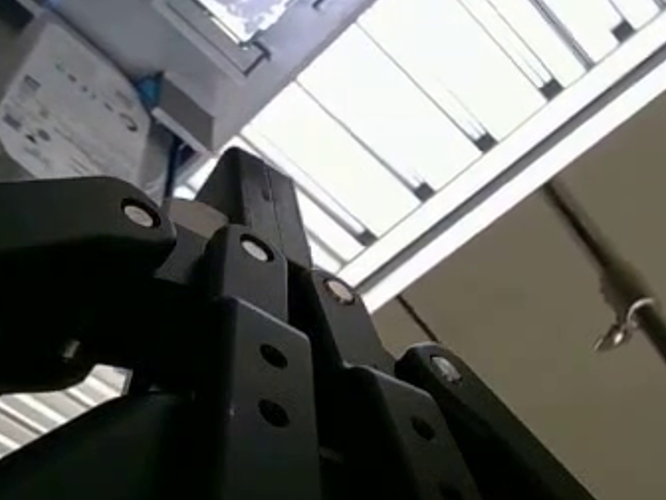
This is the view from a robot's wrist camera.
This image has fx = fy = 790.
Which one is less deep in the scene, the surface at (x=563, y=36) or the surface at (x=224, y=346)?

surface at (x=224, y=346)

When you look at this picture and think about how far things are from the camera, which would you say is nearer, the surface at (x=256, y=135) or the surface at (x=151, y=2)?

surface at (x=151, y=2)

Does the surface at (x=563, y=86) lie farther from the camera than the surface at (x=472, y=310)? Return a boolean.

false

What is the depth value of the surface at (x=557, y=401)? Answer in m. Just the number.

1.652

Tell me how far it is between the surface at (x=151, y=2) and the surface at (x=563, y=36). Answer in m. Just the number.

0.191

